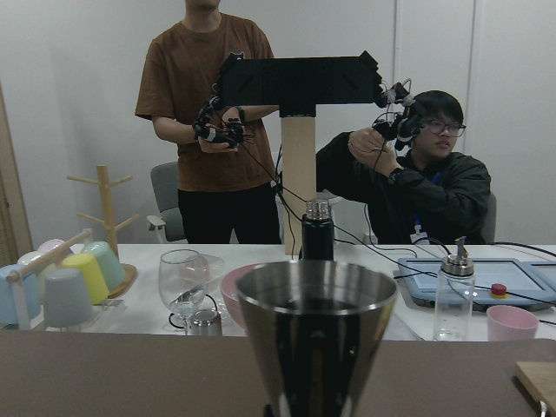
Give an estimate of the distance between pixel (404, 212) and pixel (59, 392). (Unit: mm)

1193 millimeters

How far is pixel (512, 170) from where the picture was taken, in mm?

2441 millimeters

Judge whether pixel (59, 392) lies more than 940 millimeters away from the camera. (Y/N)

N

Pixel (58, 327) — depth, in mm?

662 millimeters

How far back from the lens is pixel (493, 248), in mm?

1191 millimeters

